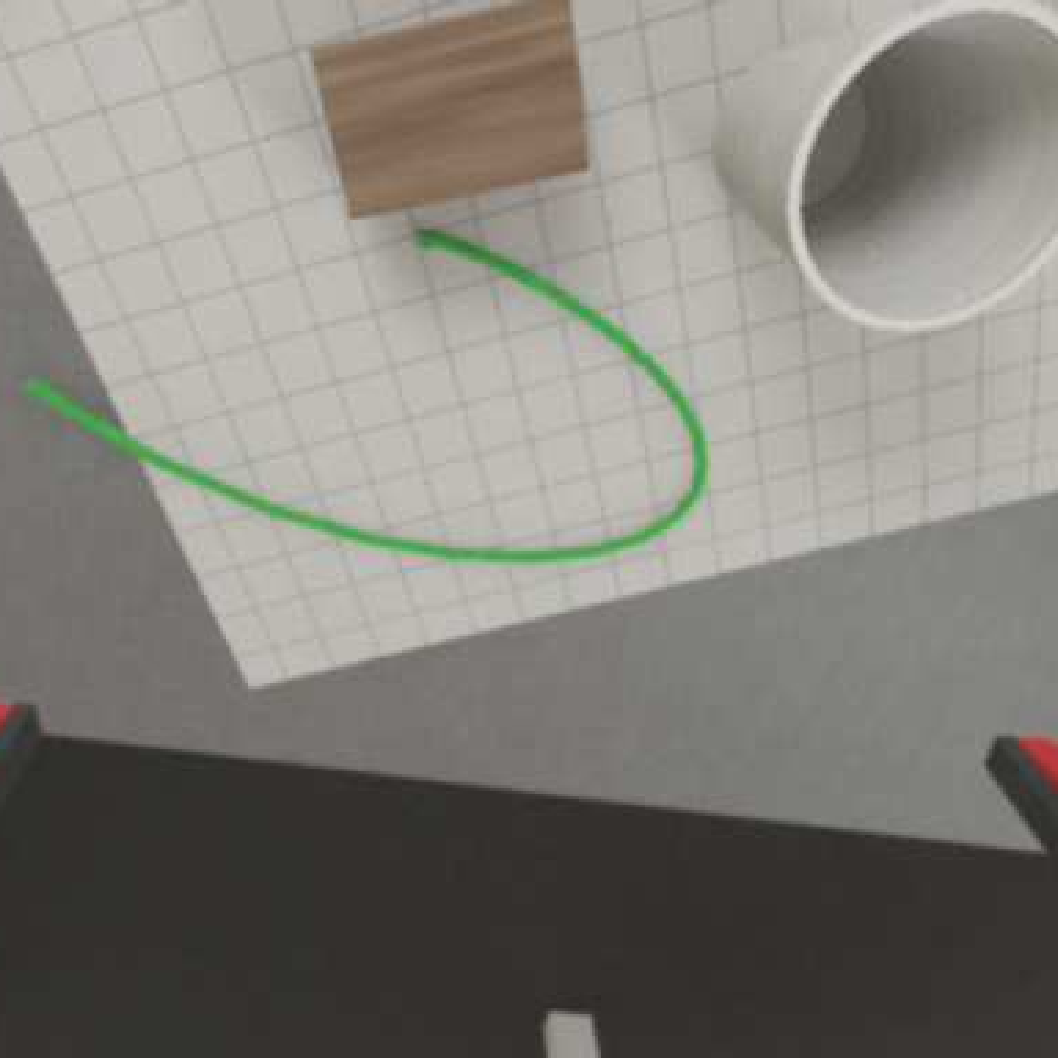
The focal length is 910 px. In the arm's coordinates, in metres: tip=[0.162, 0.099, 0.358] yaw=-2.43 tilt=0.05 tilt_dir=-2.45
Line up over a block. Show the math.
Block: at (453, 106)
Spot straight below the gripper: (436, 235)
Error right in the picture ~ 0.002 m
Error up in the picture ~ 0.048 m
Picture right, in the arm's axes = (cos(yaw), sin(yaw)) = (cos(-2.43), sin(-2.43)) = (-0.757, -0.653)
Picture up, in the arm's axes = (-sin(yaw), cos(yaw)) = (0.653, -0.757)
Move = error right * picture right + error up * picture up = 0.002 * (-0.757, -0.653) + 0.048 * (0.653, -0.757) = (0.030, -0.038) m
Goal = tip + move = (0.162, 0.099) + (0.030, -0.038) = (0.192, 0.061) m
Distance to move = sqrt(0.030**2 + (-0.038)**2) = 0.048 m
Already lined up (within 0.02 m)? 0.048 >= 0.02, so no
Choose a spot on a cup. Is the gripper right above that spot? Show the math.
Cup: at (918, 155)
Spot straight below the gripper: (436, 235)
Error right in the picture ~ 0.161 m
Error up in the picture ~ 0.037 m
Picture right, in the arm's axes = (cos(yaw), sin(yaw)) = (cos(-2.43), sin(-2.43)) = (-0.757, -0.653)
Picture up, in the arm's axes = (-sin(yaw), cos(yaw)) = (0.653, -0.757)
Move = error right * picture right + error up * picture up = 0.161 * (-0.757, -0.653) + 0.037 * (0.653, -0.757) = (-0.098, -0.133) m
Goal = tip + move = (0.162, 0.099) + (-0.098, -0.133) = (0.064, -0.034) m
Distance to move = sqrt((-0.098)**2 + (-0.133)**2) = 0.165 m
Lined up (within 0.02 m)? 0.165 >= 0.02, so no
